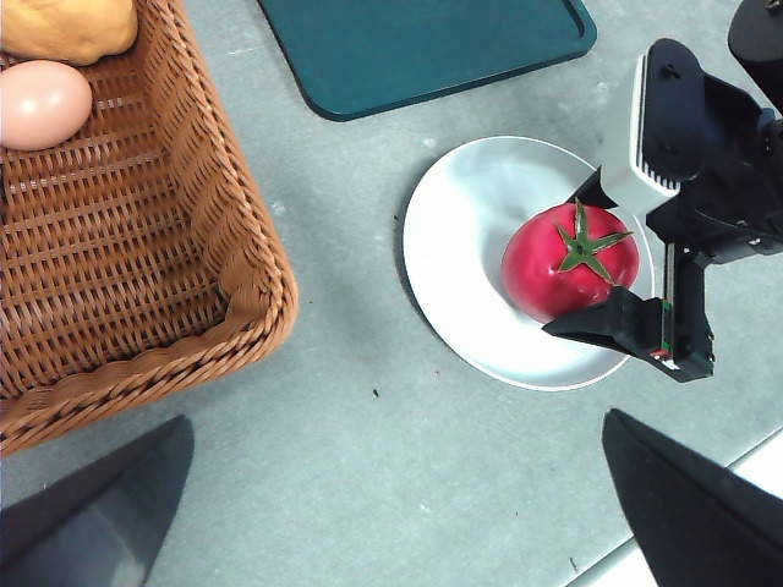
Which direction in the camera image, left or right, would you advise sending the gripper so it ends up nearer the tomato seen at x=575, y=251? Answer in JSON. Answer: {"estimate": "right"}
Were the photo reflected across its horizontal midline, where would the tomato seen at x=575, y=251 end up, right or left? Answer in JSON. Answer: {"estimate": "right"}
